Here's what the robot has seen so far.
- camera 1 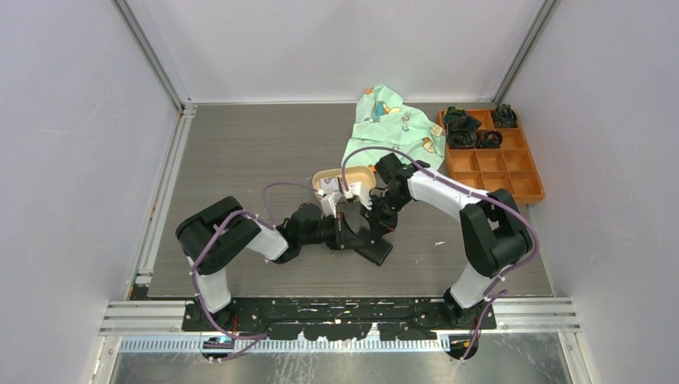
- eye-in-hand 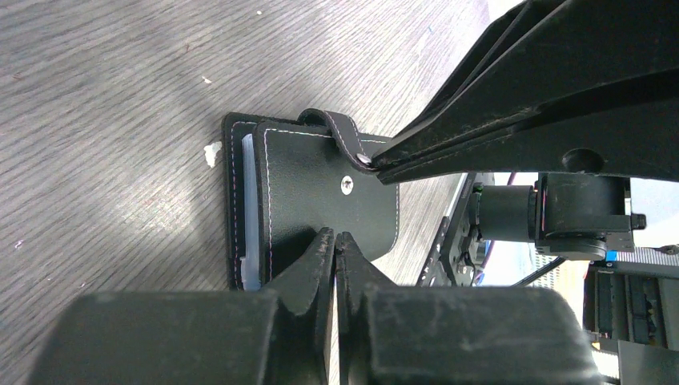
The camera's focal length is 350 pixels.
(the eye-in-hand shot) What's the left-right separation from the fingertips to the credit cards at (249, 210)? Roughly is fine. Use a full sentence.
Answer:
Lining my fingers up with the credit cards at (249, 210) takes a sideways move of 3cm left.
